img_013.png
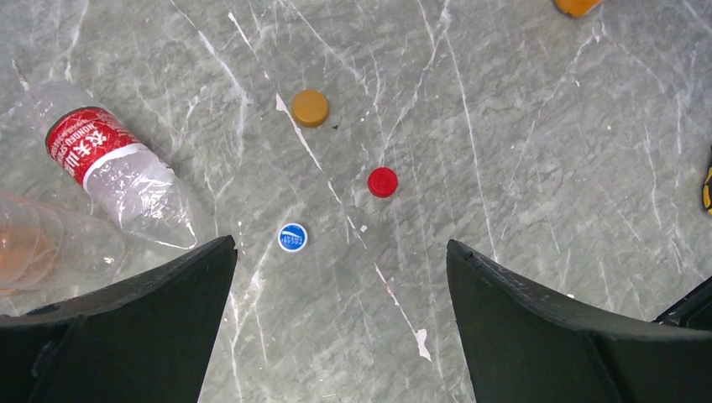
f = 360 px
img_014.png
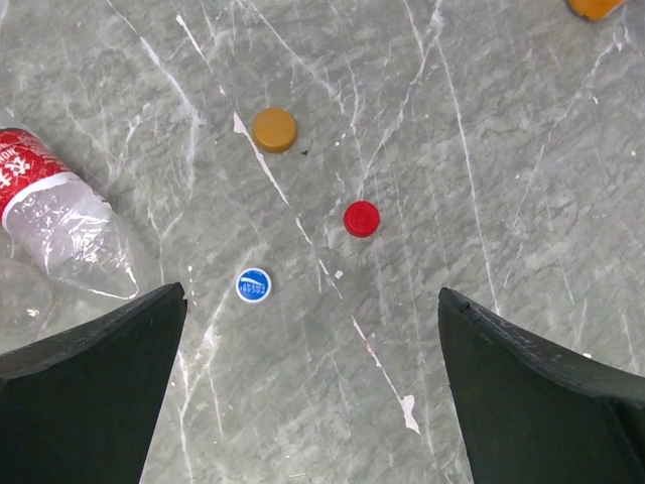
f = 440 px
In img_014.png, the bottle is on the left.
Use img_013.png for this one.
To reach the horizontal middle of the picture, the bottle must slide right.
